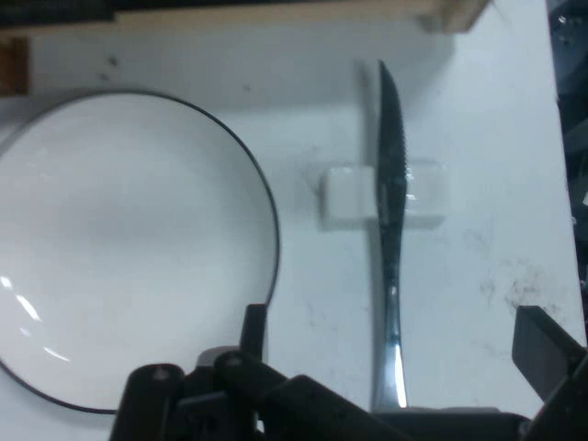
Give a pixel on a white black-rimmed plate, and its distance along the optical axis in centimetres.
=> (x=118, y=248), 32.4cm
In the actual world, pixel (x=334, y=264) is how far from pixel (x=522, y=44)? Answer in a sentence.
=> The straight-line distance between pixel (x=334, y=264) and pixel (x=522, y=44) is 17.5cm.
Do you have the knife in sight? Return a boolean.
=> true
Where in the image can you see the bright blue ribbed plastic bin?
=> The camera can't see the bright blue ribbed plastic bin from here.
